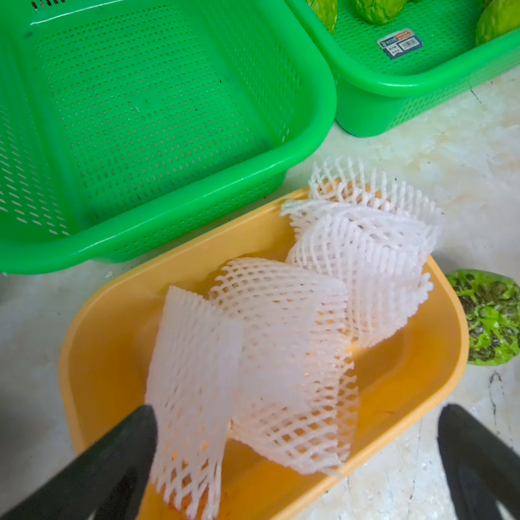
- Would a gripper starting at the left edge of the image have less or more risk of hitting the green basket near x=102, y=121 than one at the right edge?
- More.
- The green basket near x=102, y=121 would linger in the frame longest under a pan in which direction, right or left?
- Left.
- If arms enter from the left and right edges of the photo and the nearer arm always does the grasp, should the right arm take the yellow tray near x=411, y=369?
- Yes.
